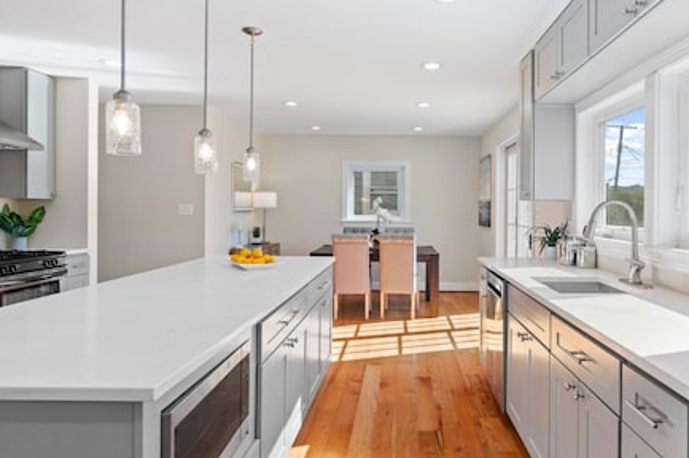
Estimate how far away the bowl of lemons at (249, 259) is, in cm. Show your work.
Edge pixels: (229, 259), (276, 257)
Physical span ≈ 29.0 cm
Apparent span = sqrt((276 - 229)^2 + (259 - 257)^2) = 47 px
Focal length ≈ 540 px
Depth = focal length * physical span / apparent span = 540 * 29.0 / 47 = 333.2 cm
